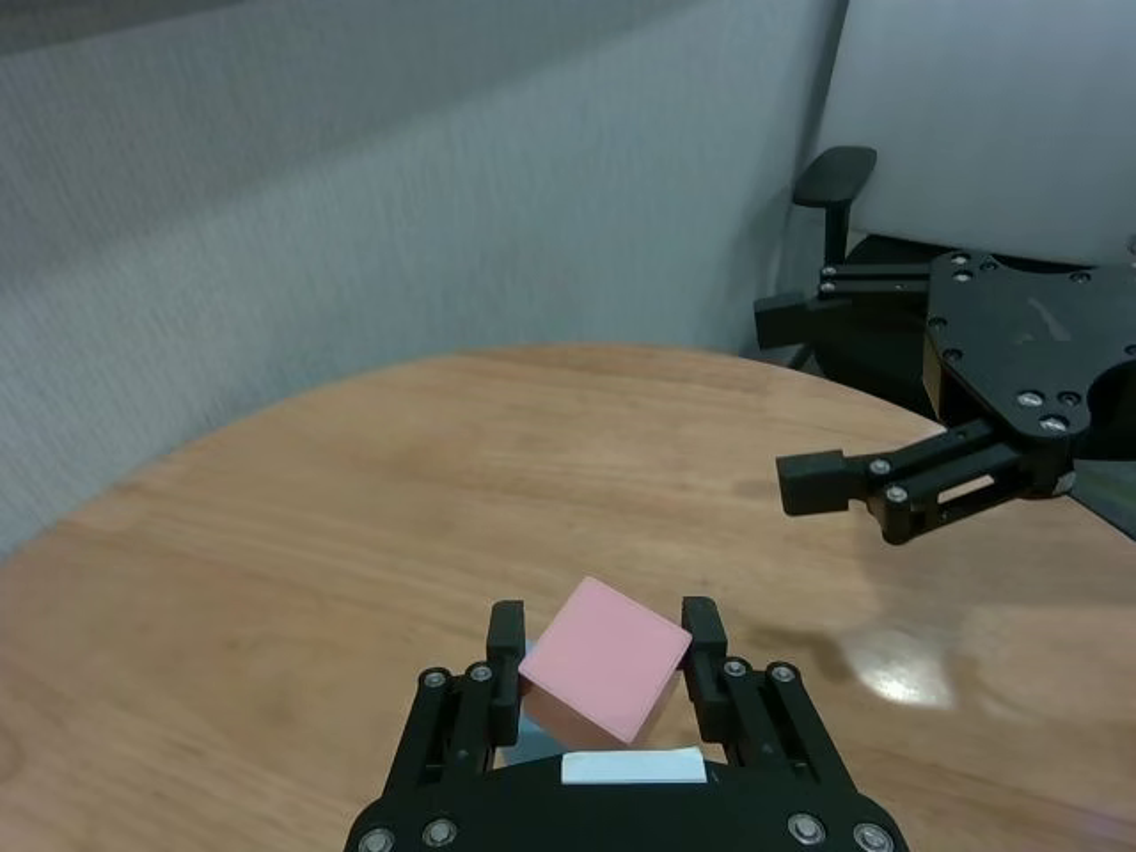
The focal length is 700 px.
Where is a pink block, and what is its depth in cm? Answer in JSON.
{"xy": [600, 666], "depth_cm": 14.9}
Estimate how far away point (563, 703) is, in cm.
14.5
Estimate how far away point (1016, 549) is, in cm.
30.8
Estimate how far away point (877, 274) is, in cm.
24.2
